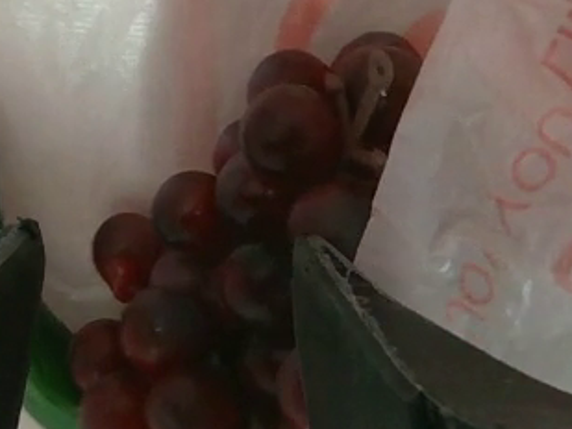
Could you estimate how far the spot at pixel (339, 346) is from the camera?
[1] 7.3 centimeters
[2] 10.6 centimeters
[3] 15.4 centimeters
[2]
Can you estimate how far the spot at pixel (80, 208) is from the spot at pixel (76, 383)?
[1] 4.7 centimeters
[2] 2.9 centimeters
[1]
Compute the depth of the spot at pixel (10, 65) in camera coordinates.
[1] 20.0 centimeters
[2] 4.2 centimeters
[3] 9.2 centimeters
[1]
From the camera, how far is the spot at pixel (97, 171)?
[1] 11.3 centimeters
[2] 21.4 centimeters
[2]
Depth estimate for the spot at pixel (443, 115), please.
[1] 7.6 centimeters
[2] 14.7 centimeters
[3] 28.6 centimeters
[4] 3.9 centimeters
[2]
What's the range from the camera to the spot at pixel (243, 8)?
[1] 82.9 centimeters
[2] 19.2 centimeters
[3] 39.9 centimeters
[2]
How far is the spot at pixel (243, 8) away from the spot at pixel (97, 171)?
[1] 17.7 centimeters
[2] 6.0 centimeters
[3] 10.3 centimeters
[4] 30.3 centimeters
[2]
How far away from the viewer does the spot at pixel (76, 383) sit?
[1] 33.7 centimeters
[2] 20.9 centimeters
[2]
